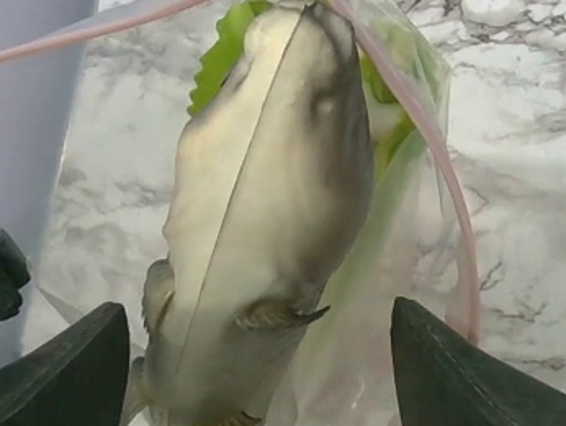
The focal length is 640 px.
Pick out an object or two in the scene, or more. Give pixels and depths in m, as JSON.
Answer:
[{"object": "silver-grey toy fish", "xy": [265, 181], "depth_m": 0.138}]

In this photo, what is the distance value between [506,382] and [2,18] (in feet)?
2.029

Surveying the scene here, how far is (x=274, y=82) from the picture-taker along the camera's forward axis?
134 millimetres

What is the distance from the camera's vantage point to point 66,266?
57.4cm

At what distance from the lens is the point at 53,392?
0.099 meters

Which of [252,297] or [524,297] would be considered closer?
[252,297]

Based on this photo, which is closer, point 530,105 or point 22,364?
point 22,364

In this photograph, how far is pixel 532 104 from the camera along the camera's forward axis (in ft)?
1.171

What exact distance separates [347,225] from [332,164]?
1.5 centimetres

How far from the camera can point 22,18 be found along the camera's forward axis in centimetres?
61.2

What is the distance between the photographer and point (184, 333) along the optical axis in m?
0.142

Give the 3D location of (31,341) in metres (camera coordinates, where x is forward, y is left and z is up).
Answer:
(0.587, 0.232, -0.119)

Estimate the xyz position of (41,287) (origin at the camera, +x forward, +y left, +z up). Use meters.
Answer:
(0.583, 0.220, -0.068)

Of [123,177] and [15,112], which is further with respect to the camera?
[15,112]

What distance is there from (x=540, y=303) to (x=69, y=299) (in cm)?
39.7

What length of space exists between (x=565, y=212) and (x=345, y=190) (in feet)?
0.777

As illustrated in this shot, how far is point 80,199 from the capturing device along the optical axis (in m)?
0.578

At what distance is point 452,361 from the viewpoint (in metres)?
0.102
